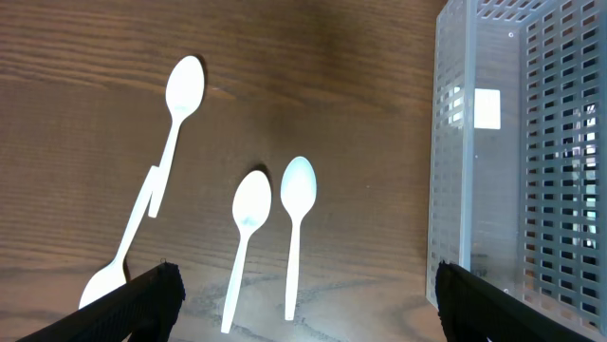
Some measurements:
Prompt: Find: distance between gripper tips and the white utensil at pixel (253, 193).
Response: 22.5 centimeters.

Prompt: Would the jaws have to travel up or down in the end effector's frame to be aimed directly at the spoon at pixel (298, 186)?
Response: Down.

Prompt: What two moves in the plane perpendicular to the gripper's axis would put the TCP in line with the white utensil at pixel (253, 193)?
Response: Left by 5.2 centimeters / down by 8.6 centimeters.

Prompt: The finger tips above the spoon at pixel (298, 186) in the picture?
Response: No.

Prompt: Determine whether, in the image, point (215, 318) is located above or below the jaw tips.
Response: Below.

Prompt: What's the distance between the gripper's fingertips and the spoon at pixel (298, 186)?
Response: 23.0 centimeters.

